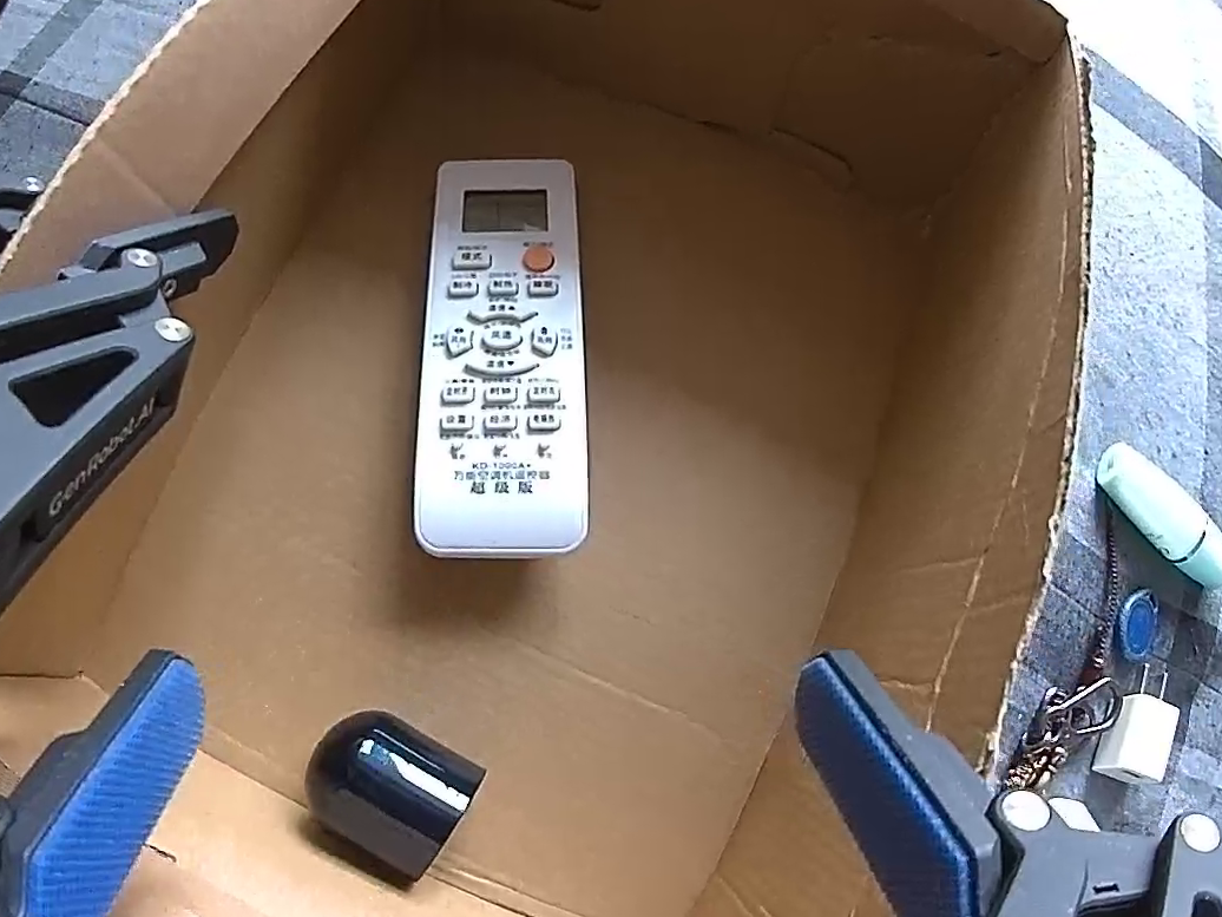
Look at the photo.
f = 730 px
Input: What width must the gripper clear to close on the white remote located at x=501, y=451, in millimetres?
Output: My estimate is 45 mm.
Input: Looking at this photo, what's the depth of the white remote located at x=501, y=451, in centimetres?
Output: Its depth is about 19.8 cm.
